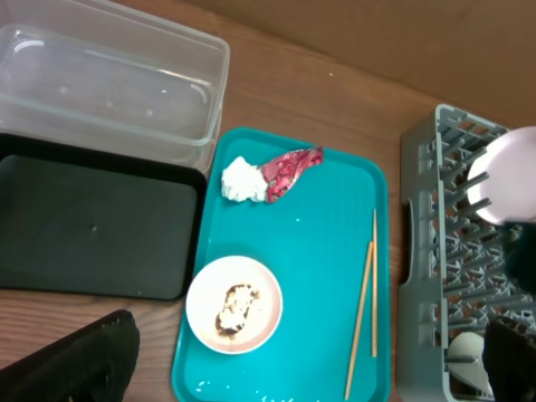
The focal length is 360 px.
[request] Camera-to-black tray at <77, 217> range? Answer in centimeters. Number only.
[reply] 46.8
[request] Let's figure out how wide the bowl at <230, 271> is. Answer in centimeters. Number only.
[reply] 12.3
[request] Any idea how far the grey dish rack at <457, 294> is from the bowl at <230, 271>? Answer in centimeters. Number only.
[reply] 39.1
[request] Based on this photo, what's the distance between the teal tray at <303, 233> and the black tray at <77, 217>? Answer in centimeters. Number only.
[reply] 31.1
